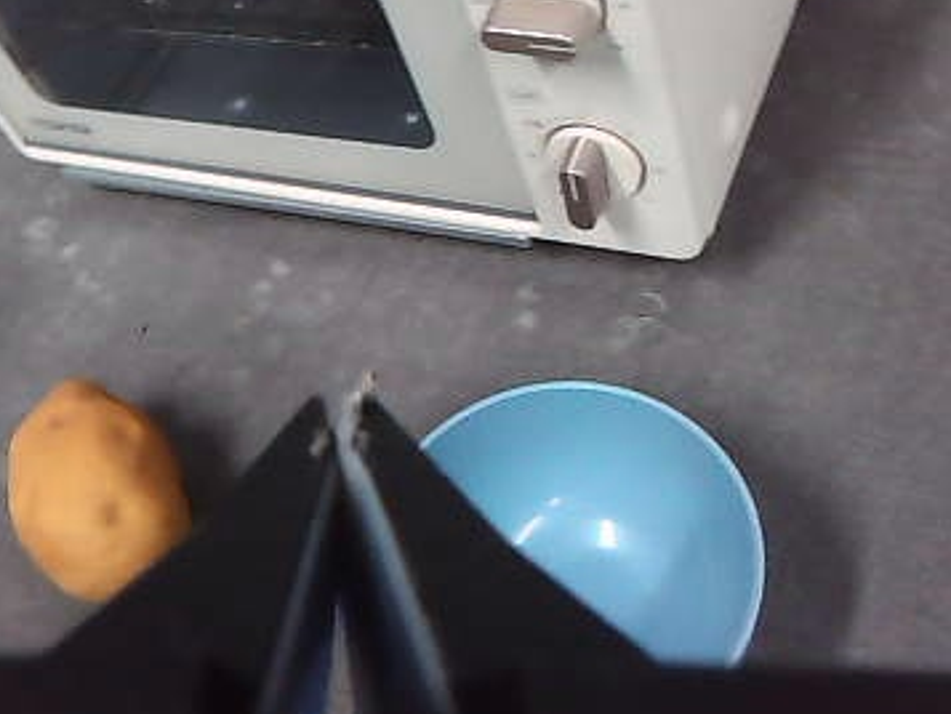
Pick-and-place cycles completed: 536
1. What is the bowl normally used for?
It is normally used for holding or serving food.
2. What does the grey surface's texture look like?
It looks mottled, with some pale smudges and spots.
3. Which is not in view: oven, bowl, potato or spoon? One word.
Spoon
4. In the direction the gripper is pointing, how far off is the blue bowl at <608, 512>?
0.228 m
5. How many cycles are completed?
536 pick-and-place cycles
